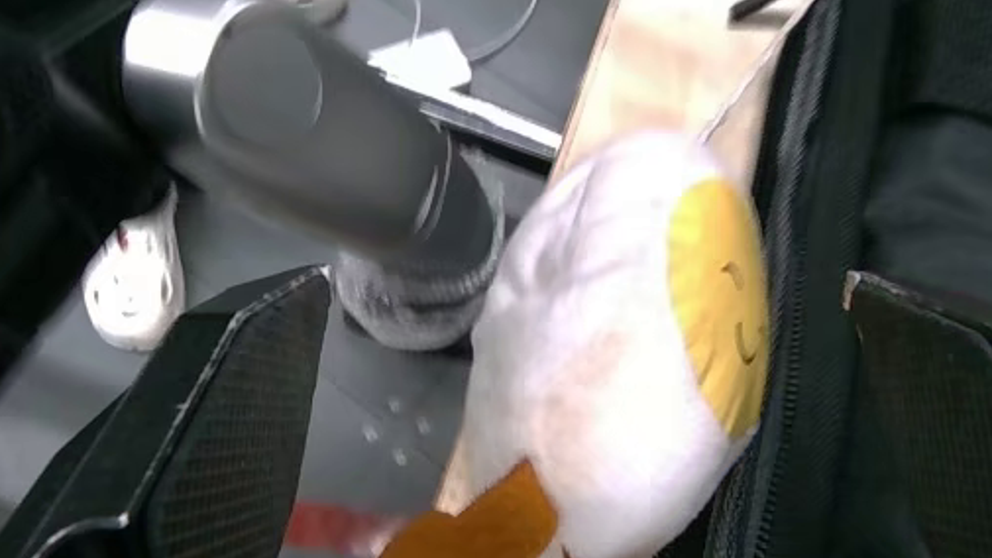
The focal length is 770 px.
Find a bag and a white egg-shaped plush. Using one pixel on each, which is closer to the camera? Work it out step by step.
Bag: pixel (959, 144), depth: about 17.9 cm
White egg-shaped plush: pixel (623, 331), depth: about 15.1 cm
Depths: 15.1 < 17.9
Closer: white egg-shaped plush
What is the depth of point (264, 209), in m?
0.362
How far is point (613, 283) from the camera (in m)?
0.155
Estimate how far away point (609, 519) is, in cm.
14.0
